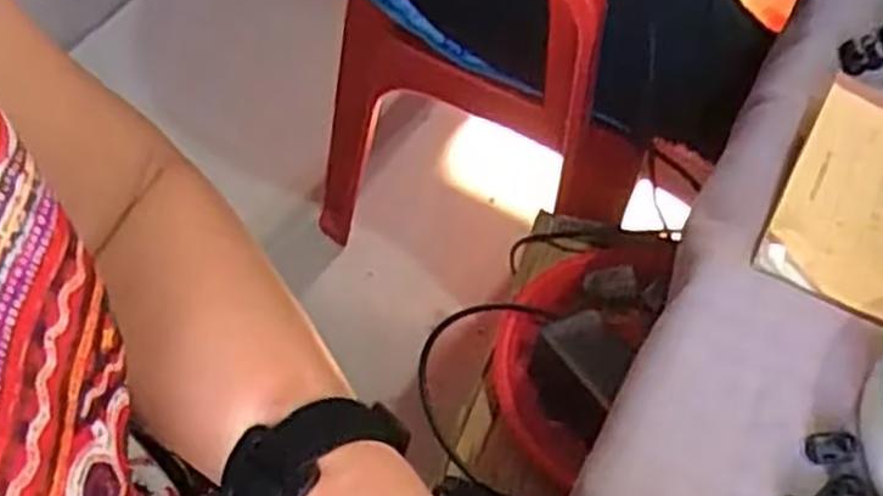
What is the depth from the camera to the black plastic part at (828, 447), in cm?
39.0
